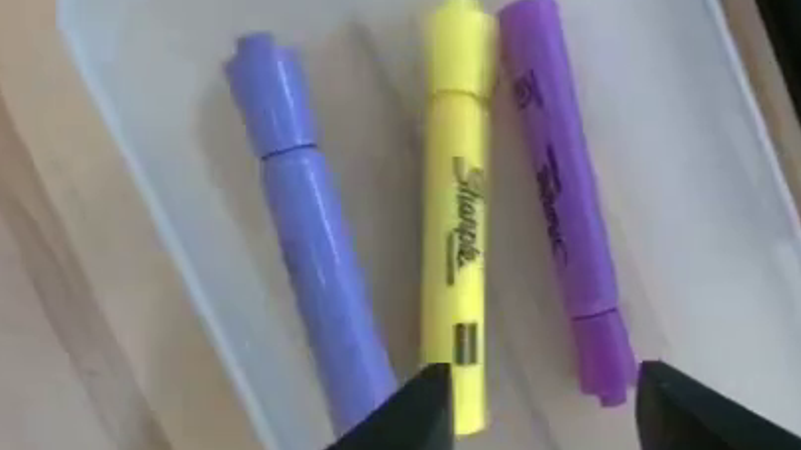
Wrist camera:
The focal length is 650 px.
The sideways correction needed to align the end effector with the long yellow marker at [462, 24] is 0.020 m left.
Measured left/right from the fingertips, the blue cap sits 0.070 m left.
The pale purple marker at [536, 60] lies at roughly 0.188 m from the camera.
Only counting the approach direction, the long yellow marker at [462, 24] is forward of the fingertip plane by 0.100 m.
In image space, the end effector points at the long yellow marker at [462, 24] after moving up.
